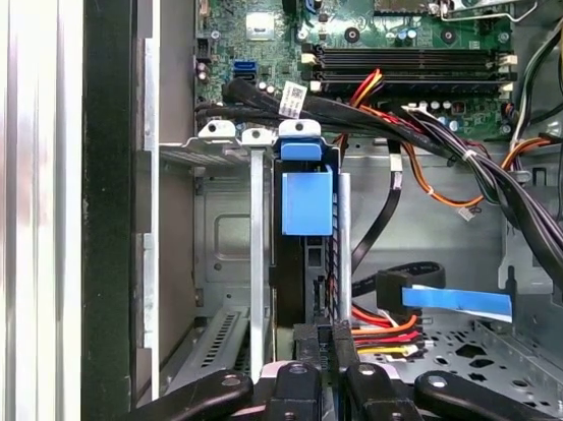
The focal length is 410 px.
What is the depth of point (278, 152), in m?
0.171
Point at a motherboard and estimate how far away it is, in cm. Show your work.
Position in the image: (317, 9)
Endpoints: (198, 36), (510, 36)
Size in pixels = 510 - 198 = 312 px
Actual size ≈ 24.1 cm
Distance from the camera = focal length · actual size / size in pixels = 410 · 24.1 / 312 = 31.7 cm
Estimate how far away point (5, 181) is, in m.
0.321
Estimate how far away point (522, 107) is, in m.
0.305
